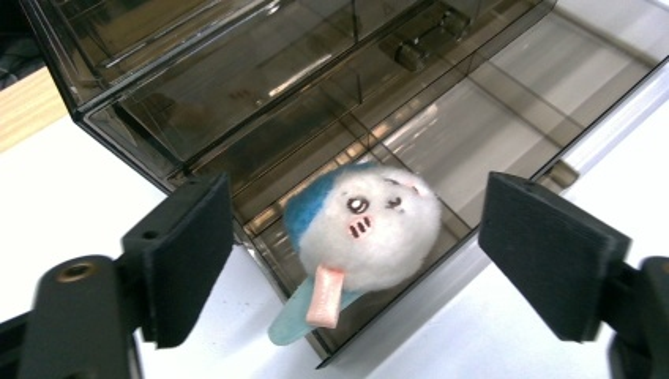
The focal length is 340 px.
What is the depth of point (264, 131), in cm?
12.0
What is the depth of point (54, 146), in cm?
21.3
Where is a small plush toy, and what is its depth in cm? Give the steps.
Position in the image: (360, 218)
Edge pixels: (302, 192), (369, 291)
Size in the image = √((369 − 302)² + (291 − 192)²) = 120 px
True size ≈ 4.4 cm
Depth = focal length × true size ÷ size in the image = 340 × 4.4 ÷ 120 = 12.5 cm
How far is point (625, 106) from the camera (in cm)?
17.6
